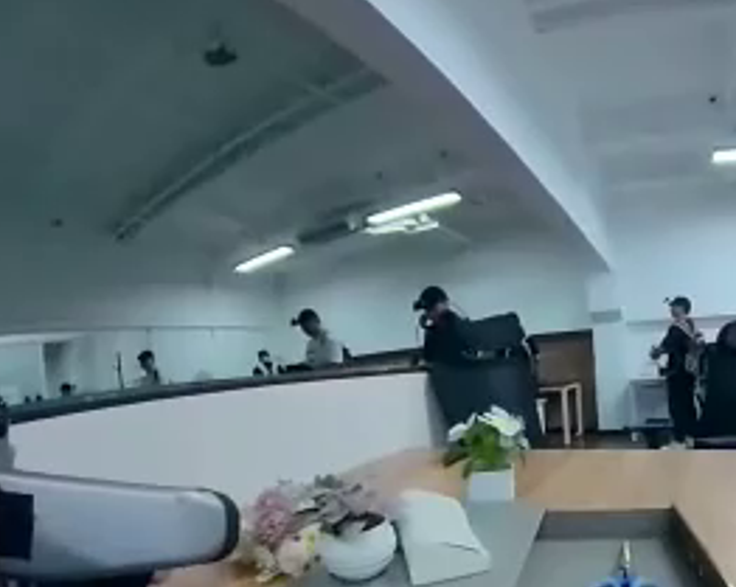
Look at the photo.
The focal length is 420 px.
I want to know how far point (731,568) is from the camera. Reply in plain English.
It's roughly 0.23 m from the lens.
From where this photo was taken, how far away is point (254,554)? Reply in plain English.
It's roughly 0.45 m from the lens.
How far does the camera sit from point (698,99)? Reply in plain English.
Somewhere near 3.20 m.
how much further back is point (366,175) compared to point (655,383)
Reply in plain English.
1.28 m farther.
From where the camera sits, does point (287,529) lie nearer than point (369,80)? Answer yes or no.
Yes.
